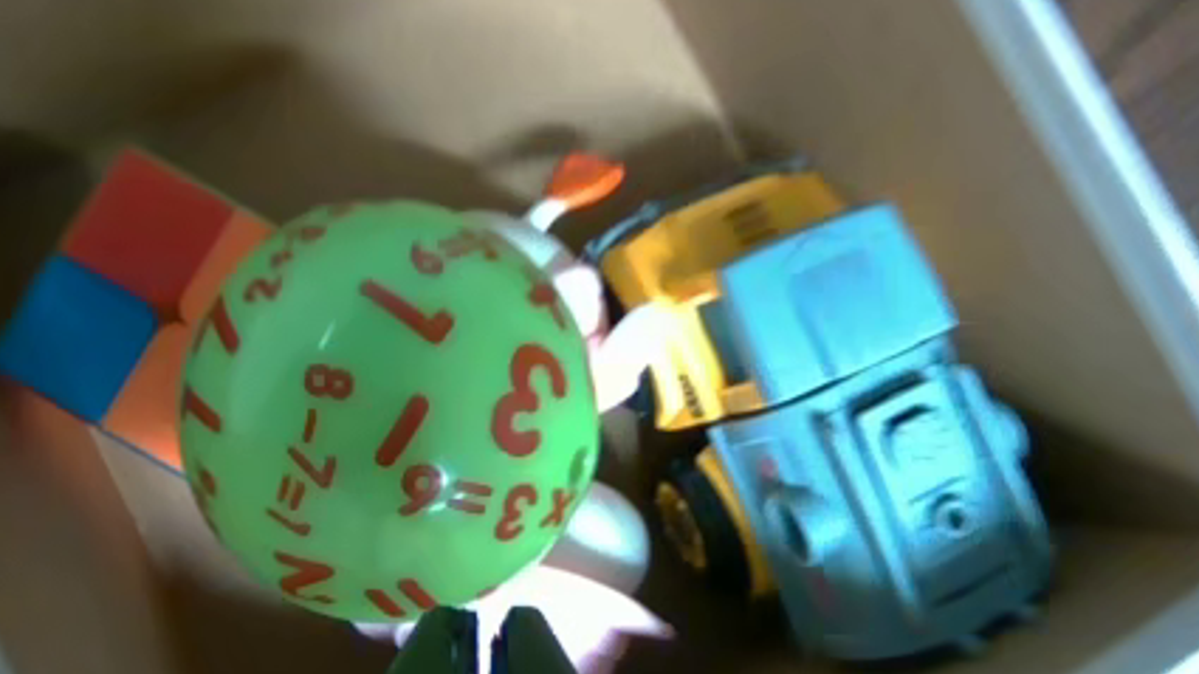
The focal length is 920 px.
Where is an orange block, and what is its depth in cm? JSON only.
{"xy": [145, 410], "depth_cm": 16.5}
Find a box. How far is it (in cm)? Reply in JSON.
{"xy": [354, 7], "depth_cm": 22.2}
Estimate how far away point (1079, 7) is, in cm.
26.2
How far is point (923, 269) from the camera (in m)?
0.168
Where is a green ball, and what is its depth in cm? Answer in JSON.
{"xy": [390, 415], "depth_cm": 11.5}
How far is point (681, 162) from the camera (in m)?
0.239
